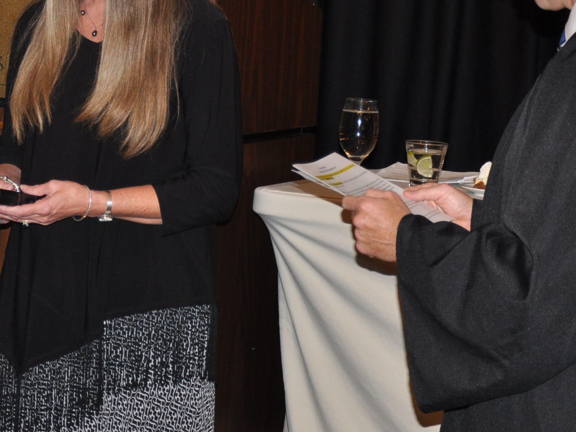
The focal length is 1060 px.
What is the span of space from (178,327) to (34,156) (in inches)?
17.4

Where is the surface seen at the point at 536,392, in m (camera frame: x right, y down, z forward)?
(0.32, 0.23, 1.48)

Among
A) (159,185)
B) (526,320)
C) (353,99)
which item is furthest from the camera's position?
(353,99)

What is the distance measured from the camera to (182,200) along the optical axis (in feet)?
6.55

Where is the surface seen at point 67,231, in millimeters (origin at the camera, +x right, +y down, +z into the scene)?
(-423, 32, 2013)

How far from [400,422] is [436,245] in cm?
138

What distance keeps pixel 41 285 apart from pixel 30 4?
0.62 meters

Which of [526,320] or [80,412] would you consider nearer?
[526,320]

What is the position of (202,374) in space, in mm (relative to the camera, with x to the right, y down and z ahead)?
(-170, 313, 2122)

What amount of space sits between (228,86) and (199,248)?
1.07 ft

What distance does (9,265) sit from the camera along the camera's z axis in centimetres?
204

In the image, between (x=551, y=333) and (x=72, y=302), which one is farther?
(x=72, y=302)

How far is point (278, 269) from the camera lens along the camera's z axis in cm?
292

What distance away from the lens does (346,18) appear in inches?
164

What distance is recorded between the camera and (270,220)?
9.30 ft

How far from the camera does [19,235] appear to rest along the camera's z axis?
2.03m

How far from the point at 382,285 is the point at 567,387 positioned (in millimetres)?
1253

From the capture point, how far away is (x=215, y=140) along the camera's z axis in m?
2.06

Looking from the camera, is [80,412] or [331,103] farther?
[331,103]

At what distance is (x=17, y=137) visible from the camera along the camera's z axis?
7.03 feet

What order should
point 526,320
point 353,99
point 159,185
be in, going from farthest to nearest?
point 353,99, point 159,185, point 526,320

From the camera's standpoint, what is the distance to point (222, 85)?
2072 mm

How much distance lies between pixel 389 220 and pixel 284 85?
171 cm
